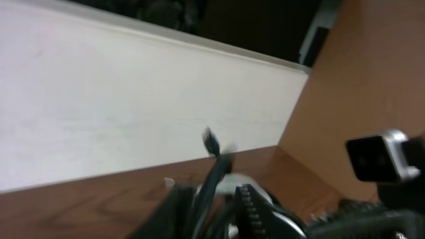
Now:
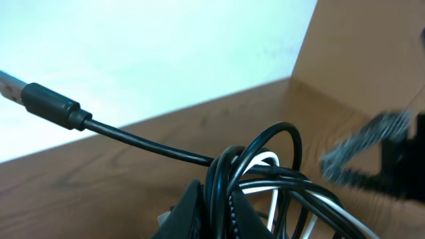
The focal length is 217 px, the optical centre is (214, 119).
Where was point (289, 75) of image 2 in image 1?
[276, 144]
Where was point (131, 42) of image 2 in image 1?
[142, 104]
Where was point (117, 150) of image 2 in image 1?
[108, 195]
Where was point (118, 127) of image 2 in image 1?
[112, 173]
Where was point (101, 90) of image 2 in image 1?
[107, 139]
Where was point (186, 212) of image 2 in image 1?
on the gripper
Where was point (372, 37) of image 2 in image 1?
[346, 124]
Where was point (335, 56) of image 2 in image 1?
[316, 134]
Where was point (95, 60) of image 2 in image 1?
[110, 115]
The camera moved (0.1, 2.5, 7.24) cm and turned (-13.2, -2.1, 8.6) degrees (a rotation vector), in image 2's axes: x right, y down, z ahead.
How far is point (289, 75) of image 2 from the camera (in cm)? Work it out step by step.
Match in image 1: (276, 144)
Lens distortion: small
Corrected for the turn = (276, 144) rotated by (13.2, 2.1, -8.6) degrees = (284, 84)
Parallax in y = 84 - 75 = 9 px, too small to triangulate
Depth ≈ 94.0 cm
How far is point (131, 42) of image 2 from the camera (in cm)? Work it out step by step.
Match in image 1: (142, 104)
Lens distortion: small
Corrected for the turn = (142, 104) rotated by (13.2, 2.1, -8.6) degrees = (143, 64)
Parallax in y = 64 - 42 = 22 px
Pixels from centre = 64 - 119 = -55 px
Depth = (focal length · move down - pixels from centre · move ahead) / parallax = (217 · 2.5 - (-55) · 7.24) / 22 = (542.5 - (-398.2)) / 22 = 940.7 / 22 = 42.8 cm
